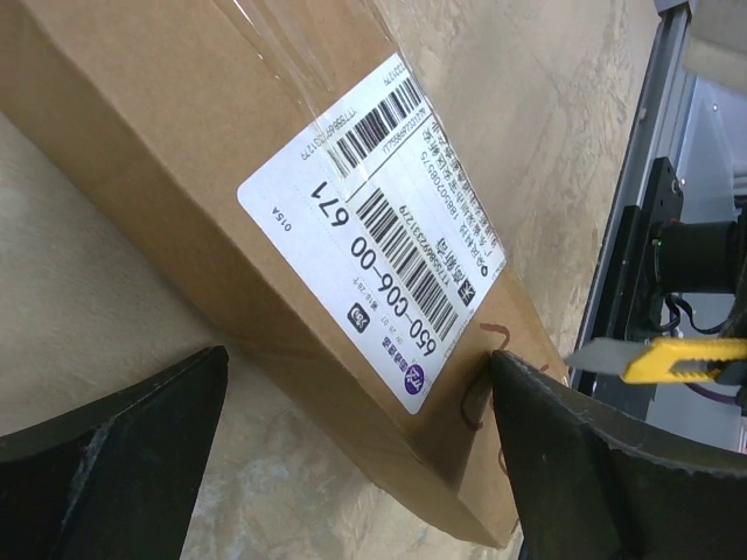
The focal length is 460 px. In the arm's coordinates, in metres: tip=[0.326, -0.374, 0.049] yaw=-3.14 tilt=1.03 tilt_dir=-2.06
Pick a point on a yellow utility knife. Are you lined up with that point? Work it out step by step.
Yellow utility knife: at (668, 361)
Where the gripper would land, going straight down: (355, 358)
Offset right in the image ≈ 0.121 m
Offset up in the image ≈ -0.006 m
Image right, in the arm's axes = (cos(yaw), sin(yaw)) = (cos(-3.14), sin(-3.14)) = (-1.000, -0.002)
Image up, in the arm's axes = (-sin(yaw), cos(yaw)) = (0.002, -1.000)
Move = offset right · image right + offset up · image up = 0.121 · (-1.000, -0.002) + (-0.006) · (0.002, -1.000) = (-0.121, 0.006) m
Target = tip + move = (0.326, -0.374) + (-0.121, 0.006) = (0.205, -0.368) m
Distance to move = √((-0.121)² + 0.006²) = 0.121 m
Lined up (within 0.02 m)? 0.121 ≥ 0.02, so no
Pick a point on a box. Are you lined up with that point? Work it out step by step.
Box: at (260, 140)
Where the gripper would land, going straight down: (355, 358)
Offset right in the image ≈ -0.046 m
Offset up in the image ≈ 0.053 m
Image right, in the arm's axes = (cos(yaw), sin(yaw)) = (cos(-3.14), sin(-3.14)) = (-1.000, -0.002)
Image up, in the arm's axes = (-sin(yaw), cos(yaw)) = (0.002, -1.000)
Move = offset right · image right + offset up · image up = -0.046 · (-1.000, -0.002) + 0.053 · (0.002, -1.000) = (0.046, -0.053) m
Target = tip + move = (0.326, -0.374) + (0.046, -0.053) = (0.372, -0.427) m
Distance to move = √(0.046² + (-0.053)²) = 0.070 m
Lined up (within 0.02 m)? 0.070 ≥ 0.02, so no
